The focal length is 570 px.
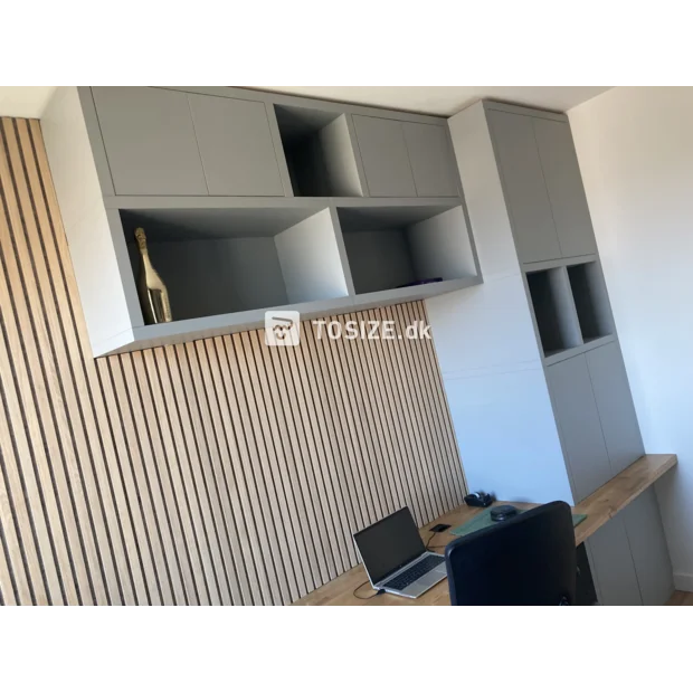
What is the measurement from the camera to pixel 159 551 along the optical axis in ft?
6.92

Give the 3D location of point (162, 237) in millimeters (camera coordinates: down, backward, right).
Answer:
(-435, -2285, -734)

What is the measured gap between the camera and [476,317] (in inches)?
122

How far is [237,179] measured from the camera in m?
2.10

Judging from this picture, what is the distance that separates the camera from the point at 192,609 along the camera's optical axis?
2.71 feet

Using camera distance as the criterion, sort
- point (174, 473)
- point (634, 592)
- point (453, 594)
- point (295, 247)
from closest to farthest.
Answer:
point (453, 594) < point (174, 473) < point (295, 247) < point (634, 592)

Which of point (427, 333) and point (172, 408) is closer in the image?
point (172, 408)

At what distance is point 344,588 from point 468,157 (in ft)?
7.25

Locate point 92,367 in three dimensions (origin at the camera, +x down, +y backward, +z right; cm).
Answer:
(7, -204, -91)

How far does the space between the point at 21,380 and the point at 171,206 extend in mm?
764

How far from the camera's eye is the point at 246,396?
2.45m

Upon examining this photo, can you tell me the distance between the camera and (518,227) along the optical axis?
2934mm

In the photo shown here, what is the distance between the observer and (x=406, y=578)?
2400 millimetres

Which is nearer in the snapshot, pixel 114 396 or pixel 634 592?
pixel 114 396

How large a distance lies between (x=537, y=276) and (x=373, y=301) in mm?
1418

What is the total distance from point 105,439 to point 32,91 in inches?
46.4

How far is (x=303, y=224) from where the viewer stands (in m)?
2.50

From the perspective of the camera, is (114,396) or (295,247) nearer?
(114,396)

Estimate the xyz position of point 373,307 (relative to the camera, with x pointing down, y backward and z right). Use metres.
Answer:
(-0.20, -2.90, 0.14)

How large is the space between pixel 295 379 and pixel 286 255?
0.58m

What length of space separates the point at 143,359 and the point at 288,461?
2.54 ft

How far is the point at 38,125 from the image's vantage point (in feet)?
6.68

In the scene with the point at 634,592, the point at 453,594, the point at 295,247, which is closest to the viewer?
the point at 453,594
